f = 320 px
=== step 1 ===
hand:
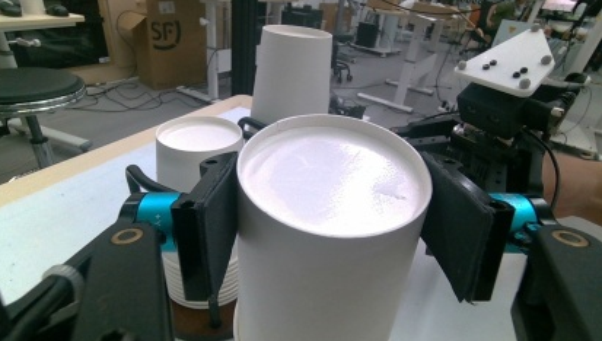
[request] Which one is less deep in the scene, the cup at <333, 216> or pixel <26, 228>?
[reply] The cup at <333, 216>.
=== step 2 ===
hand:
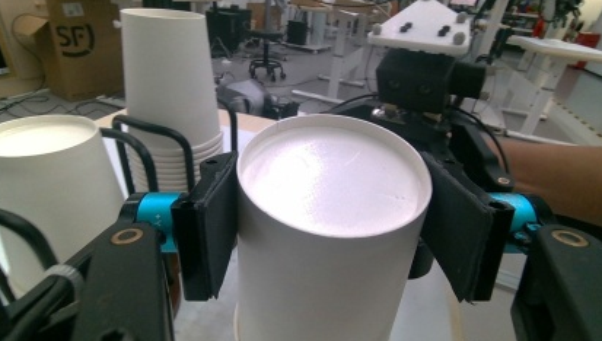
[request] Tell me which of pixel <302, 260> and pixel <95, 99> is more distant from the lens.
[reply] Pixel <95, 99>.
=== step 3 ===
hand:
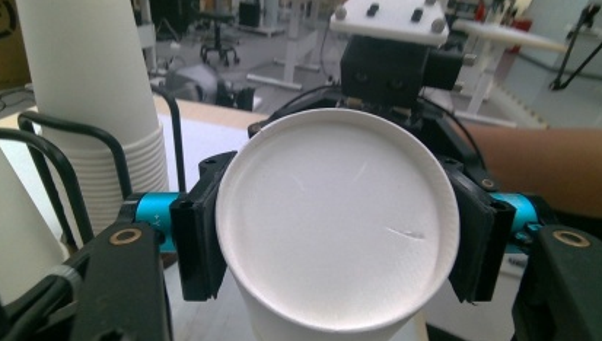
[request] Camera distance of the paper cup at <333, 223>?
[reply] About 7.9 cm.
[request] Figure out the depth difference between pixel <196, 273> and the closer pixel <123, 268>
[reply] About 2.2 cm.
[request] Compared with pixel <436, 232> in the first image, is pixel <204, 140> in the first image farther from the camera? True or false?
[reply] True.
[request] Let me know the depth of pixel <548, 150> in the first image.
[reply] About 21.5 cm.
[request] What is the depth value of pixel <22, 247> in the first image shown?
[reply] About 28.4 cm.
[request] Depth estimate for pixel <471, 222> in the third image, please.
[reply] About 8.2 cm.
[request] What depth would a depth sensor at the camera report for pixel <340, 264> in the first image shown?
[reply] About 7.5 cm.
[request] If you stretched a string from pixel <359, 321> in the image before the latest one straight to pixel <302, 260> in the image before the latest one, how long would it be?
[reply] About 2.7 cm.
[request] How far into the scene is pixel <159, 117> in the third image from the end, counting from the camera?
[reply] About 203.6 cm.
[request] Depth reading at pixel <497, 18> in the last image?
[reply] About 319.1 cm.
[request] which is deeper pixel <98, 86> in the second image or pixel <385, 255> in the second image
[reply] Pixel <98, 86> in the second image.
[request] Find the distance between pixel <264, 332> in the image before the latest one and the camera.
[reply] About 9.4 cm.
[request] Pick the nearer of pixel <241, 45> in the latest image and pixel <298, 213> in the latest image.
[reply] Pixel <298, 213> in the latest image.
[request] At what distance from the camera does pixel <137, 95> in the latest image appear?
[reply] About 20.4 cm.
